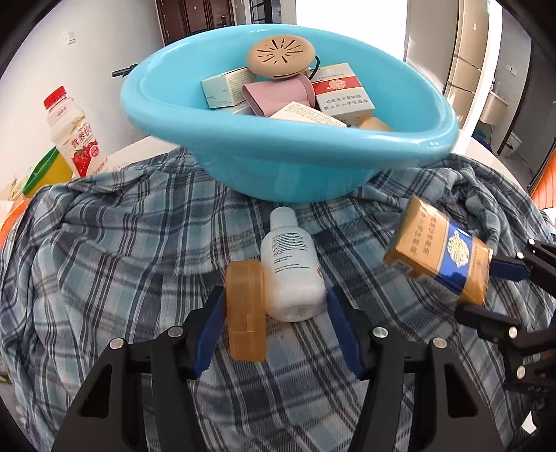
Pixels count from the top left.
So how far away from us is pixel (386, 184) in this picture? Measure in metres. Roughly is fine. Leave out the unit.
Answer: 0.20
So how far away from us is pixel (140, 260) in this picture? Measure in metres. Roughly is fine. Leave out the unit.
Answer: 0.16
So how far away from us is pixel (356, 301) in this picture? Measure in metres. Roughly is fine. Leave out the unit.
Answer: 0.15
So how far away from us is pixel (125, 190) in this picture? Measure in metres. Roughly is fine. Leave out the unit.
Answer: 0.21
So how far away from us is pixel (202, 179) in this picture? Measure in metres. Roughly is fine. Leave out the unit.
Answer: 0.23
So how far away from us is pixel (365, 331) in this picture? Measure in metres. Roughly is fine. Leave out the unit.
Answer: 0.08
